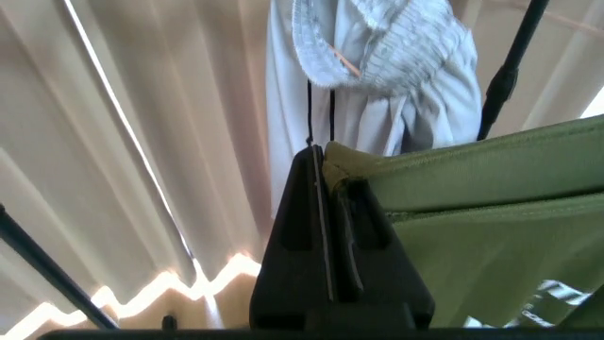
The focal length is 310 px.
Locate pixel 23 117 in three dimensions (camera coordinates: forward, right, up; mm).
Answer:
(524, -472, 87)

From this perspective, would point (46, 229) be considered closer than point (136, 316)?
Yes

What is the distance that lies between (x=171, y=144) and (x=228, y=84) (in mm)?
177

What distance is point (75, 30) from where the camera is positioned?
1.481 feet

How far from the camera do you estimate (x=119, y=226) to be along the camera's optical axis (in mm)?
742

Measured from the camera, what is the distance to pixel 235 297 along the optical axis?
0.98 m

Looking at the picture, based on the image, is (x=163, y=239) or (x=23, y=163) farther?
(x=163, y=239)

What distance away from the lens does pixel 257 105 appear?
24.57 inches

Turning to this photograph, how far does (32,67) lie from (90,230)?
0.40 metres

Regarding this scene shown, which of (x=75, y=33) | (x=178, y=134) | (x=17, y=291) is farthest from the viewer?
(x=17, y=291)

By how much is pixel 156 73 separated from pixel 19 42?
0.18 m

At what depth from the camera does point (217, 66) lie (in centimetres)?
54.3

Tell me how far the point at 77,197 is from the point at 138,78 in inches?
12.84

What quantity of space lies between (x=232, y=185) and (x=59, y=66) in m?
0.39

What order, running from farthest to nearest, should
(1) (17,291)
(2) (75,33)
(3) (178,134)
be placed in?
(1) (17,291), (3) (178,134), (2) (75,33)

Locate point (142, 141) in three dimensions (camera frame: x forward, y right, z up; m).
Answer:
(0.598, -0.306, 0.053)

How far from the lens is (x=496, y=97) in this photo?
1.509 feet

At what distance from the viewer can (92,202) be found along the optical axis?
2.233 ft

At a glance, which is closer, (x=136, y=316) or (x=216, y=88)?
(x=216, y=88)

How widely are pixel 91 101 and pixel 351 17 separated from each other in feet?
1.53

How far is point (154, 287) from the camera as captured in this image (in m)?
0.97

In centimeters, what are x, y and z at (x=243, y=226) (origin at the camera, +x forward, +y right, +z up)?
(85.3, -15.6, -15.9)

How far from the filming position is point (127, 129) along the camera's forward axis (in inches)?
22.63
